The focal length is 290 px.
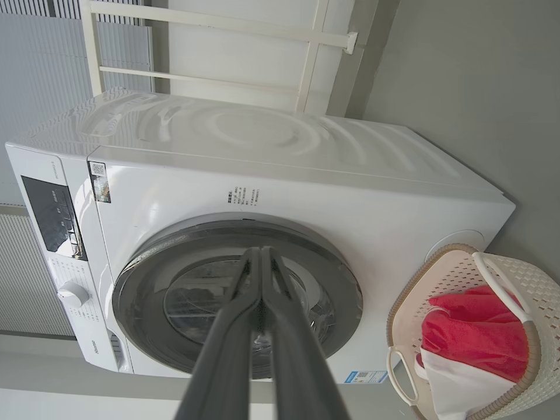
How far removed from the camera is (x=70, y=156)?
1.302 feet

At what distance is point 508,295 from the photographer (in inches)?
13.86

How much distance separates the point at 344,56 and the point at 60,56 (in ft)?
3.81

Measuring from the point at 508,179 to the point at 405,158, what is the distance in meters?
0.18

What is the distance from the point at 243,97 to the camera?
1.31 m

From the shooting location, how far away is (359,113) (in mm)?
1202

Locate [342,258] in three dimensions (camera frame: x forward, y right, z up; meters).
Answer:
(0.488, 0.102, -0.082)

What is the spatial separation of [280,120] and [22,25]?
117.8 centimetres

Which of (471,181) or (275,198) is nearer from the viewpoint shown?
(275,198)

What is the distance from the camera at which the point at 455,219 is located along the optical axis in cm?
50.5

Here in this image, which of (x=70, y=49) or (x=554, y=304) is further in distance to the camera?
(x=70, y=49)

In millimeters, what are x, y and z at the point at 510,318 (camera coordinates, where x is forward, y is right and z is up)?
(433, 335, -158)

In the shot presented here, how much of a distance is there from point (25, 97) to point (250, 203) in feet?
4.51

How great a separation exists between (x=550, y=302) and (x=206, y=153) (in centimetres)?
50.4

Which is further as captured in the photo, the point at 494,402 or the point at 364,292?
the point at 364,292

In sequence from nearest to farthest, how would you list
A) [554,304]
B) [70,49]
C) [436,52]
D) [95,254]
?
[554,304], [95,254], [436,52], [70,49]

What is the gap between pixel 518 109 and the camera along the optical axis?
55.3 cm

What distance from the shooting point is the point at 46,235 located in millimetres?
467

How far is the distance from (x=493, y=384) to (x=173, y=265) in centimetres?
50.6

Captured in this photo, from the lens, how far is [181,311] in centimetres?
58.4

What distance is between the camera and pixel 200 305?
586 mm

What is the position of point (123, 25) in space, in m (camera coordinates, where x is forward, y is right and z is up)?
(1.107, -0.613, 0.723)

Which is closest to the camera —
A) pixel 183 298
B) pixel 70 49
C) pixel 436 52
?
pixel 183 298
